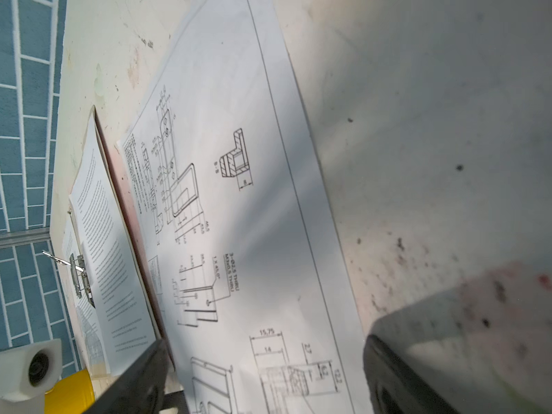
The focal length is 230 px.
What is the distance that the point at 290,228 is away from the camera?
114 millimetres

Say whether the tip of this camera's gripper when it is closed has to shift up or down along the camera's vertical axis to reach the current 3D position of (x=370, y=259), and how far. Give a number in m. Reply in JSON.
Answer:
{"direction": "up", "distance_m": 0.035}

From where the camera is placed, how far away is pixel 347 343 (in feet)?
0.329

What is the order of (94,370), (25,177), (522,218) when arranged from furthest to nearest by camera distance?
(25,177) > (94,370) > (522,218)

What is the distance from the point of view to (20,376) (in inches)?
4.97

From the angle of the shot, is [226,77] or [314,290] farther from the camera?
[226,77]

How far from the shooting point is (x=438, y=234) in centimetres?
7.8

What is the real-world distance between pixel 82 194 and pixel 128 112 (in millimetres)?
230

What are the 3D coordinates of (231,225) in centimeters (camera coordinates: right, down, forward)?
(-2.8, 1.1, 14.0)

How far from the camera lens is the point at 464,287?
75mm

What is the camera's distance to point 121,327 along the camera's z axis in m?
0.304

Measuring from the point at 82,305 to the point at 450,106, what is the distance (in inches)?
26.58

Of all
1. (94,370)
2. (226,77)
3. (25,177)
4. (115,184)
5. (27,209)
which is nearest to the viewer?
(226,77)

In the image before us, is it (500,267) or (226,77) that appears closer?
(500,267)

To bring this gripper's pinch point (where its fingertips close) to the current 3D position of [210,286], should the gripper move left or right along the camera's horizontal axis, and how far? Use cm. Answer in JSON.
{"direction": "left", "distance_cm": 4.0}

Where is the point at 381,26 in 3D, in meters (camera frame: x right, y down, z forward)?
(0.035, -0.057, 0.083)

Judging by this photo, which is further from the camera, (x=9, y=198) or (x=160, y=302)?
(x=9, y=198)

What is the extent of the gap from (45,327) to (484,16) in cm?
103.4

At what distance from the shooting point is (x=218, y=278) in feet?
0.505

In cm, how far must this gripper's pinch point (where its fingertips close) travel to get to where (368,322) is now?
4.5

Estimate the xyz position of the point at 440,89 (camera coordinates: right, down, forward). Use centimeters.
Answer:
(4.9, -3.3, 7.5)

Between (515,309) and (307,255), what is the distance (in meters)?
0.067

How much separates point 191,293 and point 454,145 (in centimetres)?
17.9

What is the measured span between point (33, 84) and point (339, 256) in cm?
58.5

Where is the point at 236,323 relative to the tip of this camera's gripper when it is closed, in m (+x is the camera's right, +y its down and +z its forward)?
(-0.019, 0.017, 0.054)

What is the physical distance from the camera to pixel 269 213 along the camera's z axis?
12.0 cm

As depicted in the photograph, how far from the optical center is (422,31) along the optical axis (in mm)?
76
